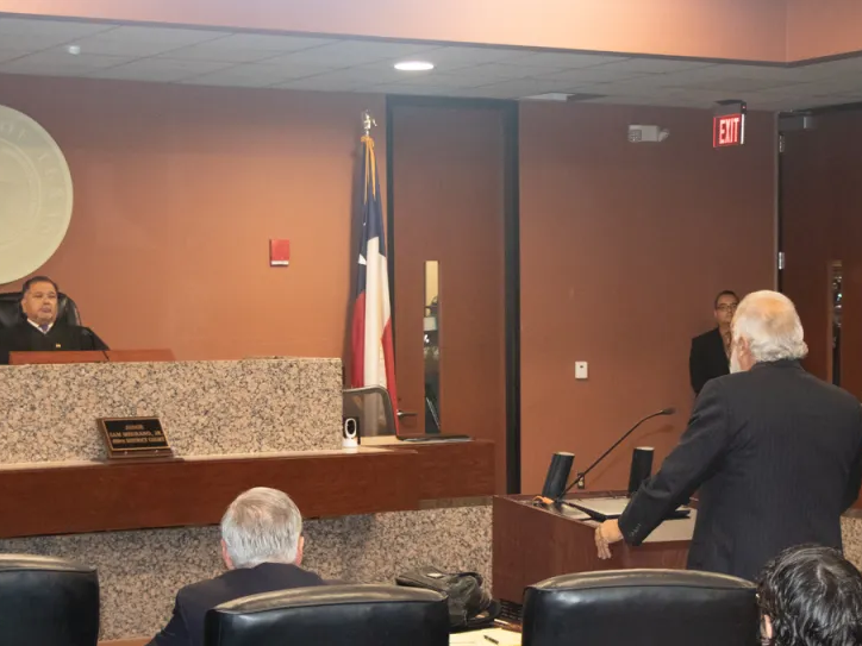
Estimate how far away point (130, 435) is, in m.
5.098
